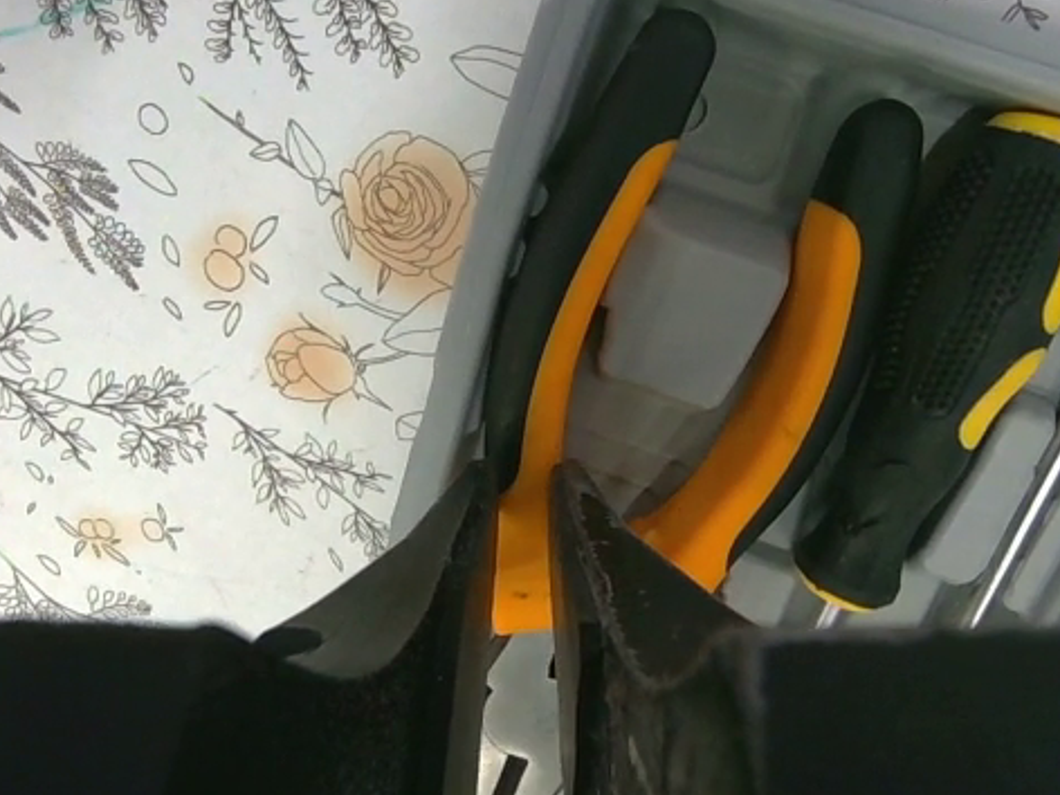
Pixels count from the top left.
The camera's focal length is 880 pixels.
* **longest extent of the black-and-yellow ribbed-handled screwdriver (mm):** 84
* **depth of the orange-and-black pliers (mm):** 128
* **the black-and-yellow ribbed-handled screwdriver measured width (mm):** 22
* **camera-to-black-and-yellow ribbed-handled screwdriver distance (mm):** 128
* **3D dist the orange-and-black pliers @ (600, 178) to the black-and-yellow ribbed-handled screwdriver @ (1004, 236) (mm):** 60
